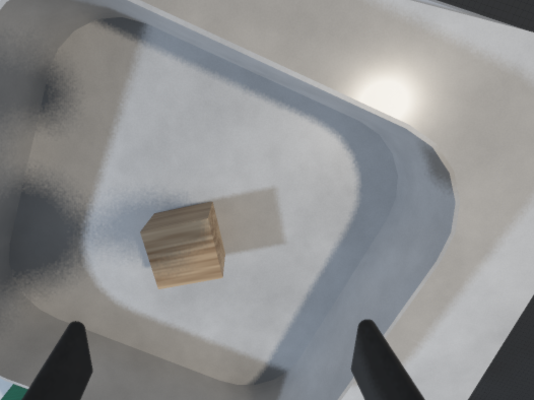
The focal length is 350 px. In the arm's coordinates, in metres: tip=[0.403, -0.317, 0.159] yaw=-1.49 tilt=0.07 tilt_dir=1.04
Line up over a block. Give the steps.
Block: pixel (184, 246)
Going straight down, the gripper lands at: (232, 201)
Offset right in the image ≈ -0.030 m
Offset up in the image ≈ -0.019 m
Image right, in the arm's axes = (cos(yaw), sin(yaw)) = (cos(-1.49), sin(-1.49)) = (0.081, -0.997)
Image up, in the arm's axes = (-sin(yaw), cos(yaw)) = (0.997, 0.081)
Move = offset right * image right + offset up * image up = -0.030 * (0.081, -0.997) + (-0.019) * (0.997, 0.081) = (-0.021, 0.028) m
New position = tip + move = (0.403, -0.317) + (-0.021, 0.028) = (0.382, -0.289) m
Distance to move = sqrt((-0.021)^2 + 0.028^2) = 0.035 m
Lined up before moving (within 0.02 m)? 0.035 >= 0.02, so no
